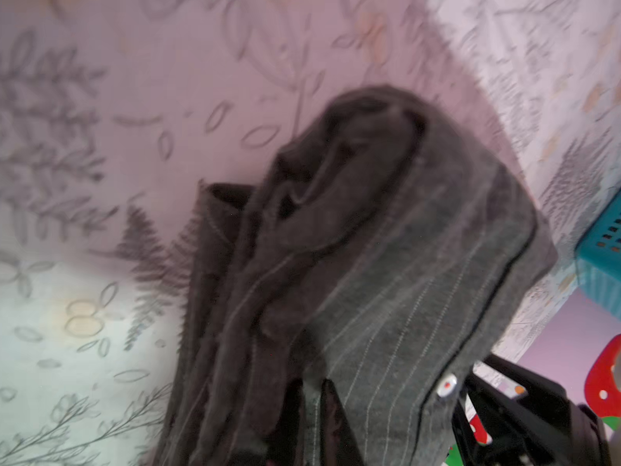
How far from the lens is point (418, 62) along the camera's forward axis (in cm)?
9.8

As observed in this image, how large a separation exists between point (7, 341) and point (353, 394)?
0.370ft

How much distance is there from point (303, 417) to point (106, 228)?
7.3 centimetres

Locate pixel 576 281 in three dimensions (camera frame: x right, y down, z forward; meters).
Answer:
(0.483, 0.082, 0.461)

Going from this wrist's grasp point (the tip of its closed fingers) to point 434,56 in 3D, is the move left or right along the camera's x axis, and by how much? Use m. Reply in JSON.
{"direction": "right", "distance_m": 0.046}

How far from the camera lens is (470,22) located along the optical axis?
0.336 feet

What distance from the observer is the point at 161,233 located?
0.078 meters

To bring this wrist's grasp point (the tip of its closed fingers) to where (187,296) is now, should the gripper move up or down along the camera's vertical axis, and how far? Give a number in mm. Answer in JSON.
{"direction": "up", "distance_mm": 34}

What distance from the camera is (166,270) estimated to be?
0.083 m

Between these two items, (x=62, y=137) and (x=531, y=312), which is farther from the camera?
(x=531, y=312)

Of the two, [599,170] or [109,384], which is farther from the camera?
[599,170]

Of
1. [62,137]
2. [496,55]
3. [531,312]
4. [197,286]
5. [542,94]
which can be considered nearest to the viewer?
[62,137]

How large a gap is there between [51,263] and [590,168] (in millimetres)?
375

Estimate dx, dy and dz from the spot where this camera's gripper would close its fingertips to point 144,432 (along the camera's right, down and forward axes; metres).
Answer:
(-0.069, 0.022, 0.014)

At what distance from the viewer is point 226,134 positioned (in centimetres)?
7.5

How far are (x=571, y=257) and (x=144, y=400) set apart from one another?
0.504 m

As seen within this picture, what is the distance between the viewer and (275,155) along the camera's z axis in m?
0.085

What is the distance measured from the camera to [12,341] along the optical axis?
0.070m

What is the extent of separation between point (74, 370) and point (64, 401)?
13mm

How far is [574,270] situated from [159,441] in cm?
58.0

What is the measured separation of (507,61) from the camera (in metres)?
0.122

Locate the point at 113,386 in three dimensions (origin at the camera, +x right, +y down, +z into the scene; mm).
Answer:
(-69, 50, 90)

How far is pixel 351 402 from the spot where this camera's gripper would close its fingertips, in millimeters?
28

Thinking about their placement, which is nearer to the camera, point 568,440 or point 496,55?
point 496,55

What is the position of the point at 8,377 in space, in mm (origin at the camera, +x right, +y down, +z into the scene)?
(-85, 38, 73)

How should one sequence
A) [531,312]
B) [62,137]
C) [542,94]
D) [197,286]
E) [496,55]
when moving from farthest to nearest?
[531,312] > [542,94] > [496,55] > [197,286] > [62,137]

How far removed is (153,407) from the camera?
103mm
